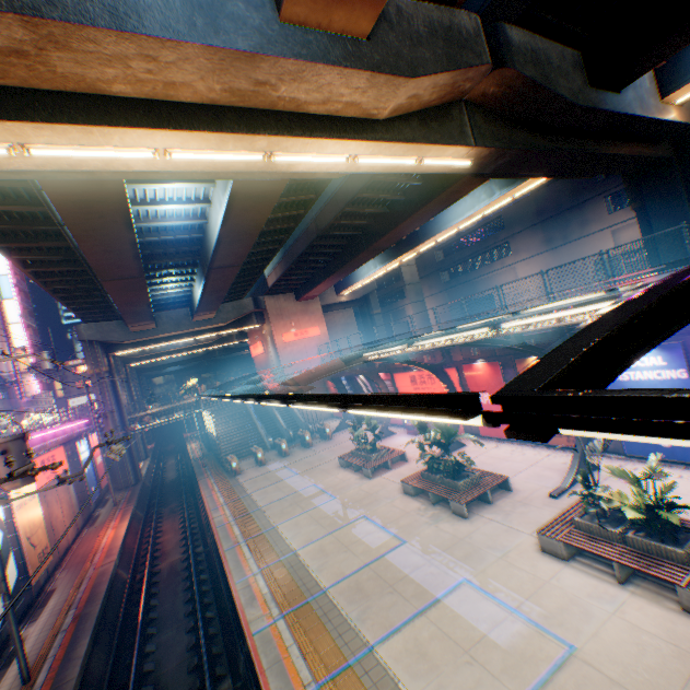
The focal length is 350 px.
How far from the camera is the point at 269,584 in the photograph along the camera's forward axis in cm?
1198

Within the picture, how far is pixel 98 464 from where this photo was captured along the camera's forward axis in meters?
27.7

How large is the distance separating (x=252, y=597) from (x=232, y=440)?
23073 millimetres

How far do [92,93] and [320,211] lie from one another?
1754 cm

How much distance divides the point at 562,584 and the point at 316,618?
6.63 metres

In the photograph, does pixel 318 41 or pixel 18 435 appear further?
pixel 18 435

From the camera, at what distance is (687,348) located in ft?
39.0

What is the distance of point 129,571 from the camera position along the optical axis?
703 inches

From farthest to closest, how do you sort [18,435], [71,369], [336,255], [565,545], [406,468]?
1. [71,369]
2. [336,255]
3. [406,468]
4. [18,435]
5. [565,545]

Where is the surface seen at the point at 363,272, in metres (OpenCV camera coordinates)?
(1.93, -7.54, 36.67)

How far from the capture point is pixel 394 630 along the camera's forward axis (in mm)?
8782

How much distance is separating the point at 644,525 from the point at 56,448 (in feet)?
91.4

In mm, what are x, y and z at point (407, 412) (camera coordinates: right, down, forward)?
(512, 559, 2879)

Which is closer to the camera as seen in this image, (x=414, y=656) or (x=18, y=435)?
(x=414, y=656)

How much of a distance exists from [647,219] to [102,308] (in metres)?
37.9

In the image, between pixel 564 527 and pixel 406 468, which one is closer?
pixel 564 527

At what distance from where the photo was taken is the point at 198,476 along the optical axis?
29257mm

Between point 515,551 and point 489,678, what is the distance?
13.6 feet

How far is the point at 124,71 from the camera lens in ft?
20.8

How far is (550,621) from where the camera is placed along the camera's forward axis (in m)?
7.95

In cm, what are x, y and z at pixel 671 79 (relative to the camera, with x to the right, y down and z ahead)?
(1312, -1066, 1417)

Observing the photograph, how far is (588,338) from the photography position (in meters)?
2.61

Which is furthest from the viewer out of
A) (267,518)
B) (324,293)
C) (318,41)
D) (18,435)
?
(324,293)
